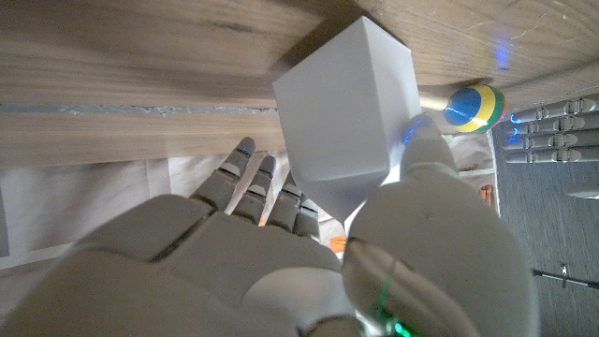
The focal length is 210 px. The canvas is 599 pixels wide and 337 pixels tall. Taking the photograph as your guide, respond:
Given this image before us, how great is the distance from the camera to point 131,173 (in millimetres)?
389

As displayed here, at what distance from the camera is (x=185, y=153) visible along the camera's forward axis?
1.317 feet

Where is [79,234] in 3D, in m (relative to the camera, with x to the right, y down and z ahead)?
(-0.379, 0.092, 0.355)

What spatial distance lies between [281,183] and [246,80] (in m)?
0.344

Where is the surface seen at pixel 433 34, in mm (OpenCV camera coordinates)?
(94, -94, 150)

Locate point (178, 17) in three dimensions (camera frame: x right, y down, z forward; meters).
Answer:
(-0.062, -0.073, 0.104)

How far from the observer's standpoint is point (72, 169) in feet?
1.176

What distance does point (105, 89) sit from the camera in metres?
0.153

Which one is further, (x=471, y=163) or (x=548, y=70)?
(x=471, y=163)

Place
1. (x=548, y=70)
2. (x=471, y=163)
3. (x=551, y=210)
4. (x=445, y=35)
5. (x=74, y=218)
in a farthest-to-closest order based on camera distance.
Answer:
(x=551, y=210) > (x=471, y=163) > (x=74, y=218) > (x=548, y=70) > (x=445, y=35)

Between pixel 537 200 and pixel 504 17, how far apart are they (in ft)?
6.103

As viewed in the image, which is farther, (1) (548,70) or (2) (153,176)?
(2) (153,176)

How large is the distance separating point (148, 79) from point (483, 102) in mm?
332

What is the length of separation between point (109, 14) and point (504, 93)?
0.469 metres

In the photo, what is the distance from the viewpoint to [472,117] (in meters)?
0.249

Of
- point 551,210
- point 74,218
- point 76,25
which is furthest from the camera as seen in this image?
point 551,210

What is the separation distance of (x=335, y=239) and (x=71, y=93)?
20.58 inches

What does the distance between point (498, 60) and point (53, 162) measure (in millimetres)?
589

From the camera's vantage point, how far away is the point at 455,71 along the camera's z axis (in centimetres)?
21.7

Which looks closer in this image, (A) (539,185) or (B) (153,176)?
(B) (153,176)

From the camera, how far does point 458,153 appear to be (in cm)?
78.8

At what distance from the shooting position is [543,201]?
1333mm

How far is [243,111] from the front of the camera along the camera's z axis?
0.777 ft
